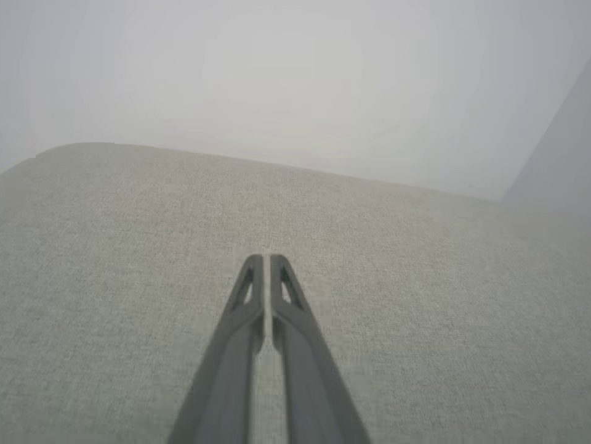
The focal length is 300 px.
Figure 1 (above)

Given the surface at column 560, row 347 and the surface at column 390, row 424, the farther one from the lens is the surface at column 560, row 347.
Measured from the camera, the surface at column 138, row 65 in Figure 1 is 57.2 cm away.
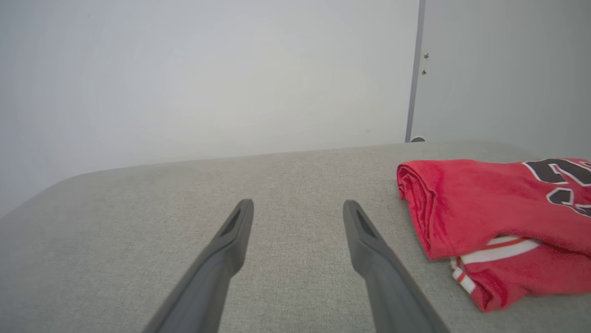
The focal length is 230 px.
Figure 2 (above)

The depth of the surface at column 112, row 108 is 66.7 cm.
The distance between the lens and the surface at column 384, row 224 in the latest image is 25.7 cm.
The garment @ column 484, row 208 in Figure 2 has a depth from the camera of 21.1 cm.
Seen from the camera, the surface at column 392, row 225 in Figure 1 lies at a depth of 37.2 cm.
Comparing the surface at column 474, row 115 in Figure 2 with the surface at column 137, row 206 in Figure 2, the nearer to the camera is the surface at column 137, row 206 in Figure 2.
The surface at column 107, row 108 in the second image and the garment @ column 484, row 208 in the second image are 89.1 cm apart.
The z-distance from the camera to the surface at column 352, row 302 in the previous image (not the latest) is 26.0 cm.
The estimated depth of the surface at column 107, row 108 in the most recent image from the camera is 66.8 cm.
